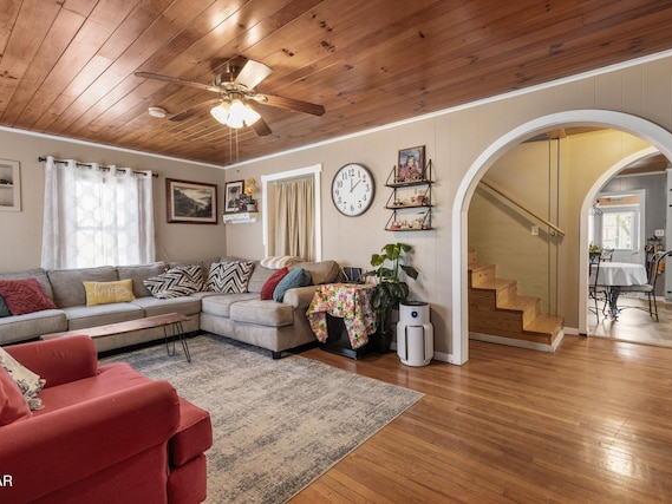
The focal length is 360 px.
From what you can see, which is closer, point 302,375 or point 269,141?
point 302,375

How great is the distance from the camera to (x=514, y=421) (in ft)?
7.58

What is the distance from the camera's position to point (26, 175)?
13.1 feet

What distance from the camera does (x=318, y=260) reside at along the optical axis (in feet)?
15.4

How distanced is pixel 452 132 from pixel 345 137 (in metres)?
1.34

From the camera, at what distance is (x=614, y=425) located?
7.37ft

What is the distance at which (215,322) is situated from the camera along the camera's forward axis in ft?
13.9

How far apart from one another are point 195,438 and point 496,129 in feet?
10.3

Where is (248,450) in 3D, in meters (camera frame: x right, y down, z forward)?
(-0.50, 1.13, 2.03)

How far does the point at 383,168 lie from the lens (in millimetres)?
3935

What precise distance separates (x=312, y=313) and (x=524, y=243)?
117 inches

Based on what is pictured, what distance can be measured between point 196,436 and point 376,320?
8.05 feet

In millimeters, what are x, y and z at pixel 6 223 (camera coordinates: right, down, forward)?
(-3597, -310, 3901)

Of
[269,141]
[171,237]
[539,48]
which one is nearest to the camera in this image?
[539,48]

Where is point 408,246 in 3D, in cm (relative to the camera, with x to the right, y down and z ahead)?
(75, -6, 370)

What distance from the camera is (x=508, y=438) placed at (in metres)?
2.12

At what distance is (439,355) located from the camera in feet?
11.5

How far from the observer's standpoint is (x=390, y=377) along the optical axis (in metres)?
3.10

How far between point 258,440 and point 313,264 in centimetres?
240

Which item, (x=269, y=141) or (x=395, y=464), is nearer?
(x=395, y=464)

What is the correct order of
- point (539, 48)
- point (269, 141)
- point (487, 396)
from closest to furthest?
point (539, 48) → point (487, 396) → point (269, 141)

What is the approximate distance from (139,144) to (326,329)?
3.33m

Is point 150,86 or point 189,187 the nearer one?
point 150,86
